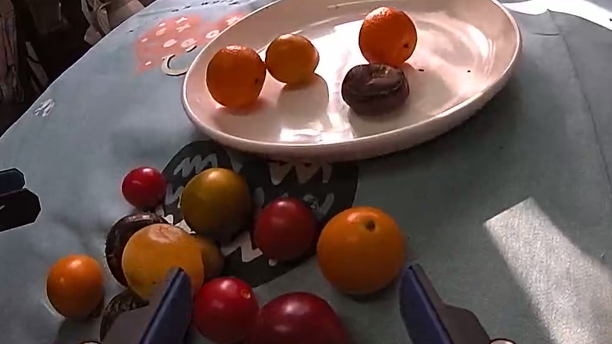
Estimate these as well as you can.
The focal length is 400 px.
Q1. Consider two claims. First: the dark wrinkled passion fruit near column 376, row 88 is farther from the lens than the dark red plum. Second: the dark red plum is farther from the lens than the dark wrinkled passion fruit near column 376, row 88. Which one is correct, the first claim or the second claim?
A) the second claim
B) the first claim
A1. B

Q2. Moving your eyes upward from the bottom of the picture, which do you hit first: the dark wrinkled passion fruit near column 376, row 88 or the dark red plum?
A) the dark wrinkled passion fruit
B) the dark red plum
A2. B

Q3. Reading the image line by line, starting at the top like a page of text, which of the dark wrinkled passion fruit near column 376, row 88 or the dark red plum comes earlier?
A) the dark red plum
B) the dark wrinkled passion fruit
A3. B

